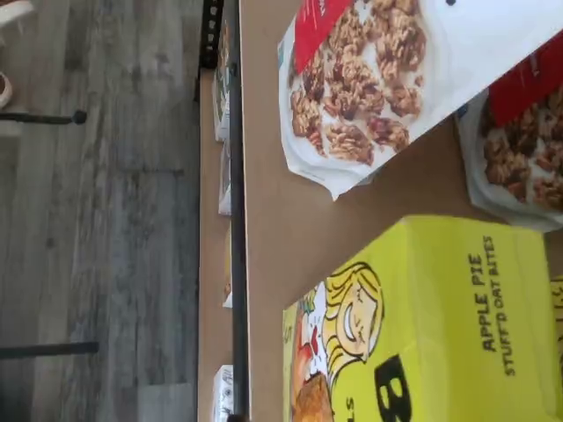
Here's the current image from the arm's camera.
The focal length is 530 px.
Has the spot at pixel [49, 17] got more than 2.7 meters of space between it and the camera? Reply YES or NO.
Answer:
NO.
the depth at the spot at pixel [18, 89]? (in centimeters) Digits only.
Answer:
110.3
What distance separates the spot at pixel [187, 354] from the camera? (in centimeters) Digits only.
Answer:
97.4
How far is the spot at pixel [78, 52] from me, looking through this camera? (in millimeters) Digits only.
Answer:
1163
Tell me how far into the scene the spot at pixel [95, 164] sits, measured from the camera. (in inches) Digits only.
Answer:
42.3
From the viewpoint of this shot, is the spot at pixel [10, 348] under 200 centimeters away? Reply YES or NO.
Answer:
YES.
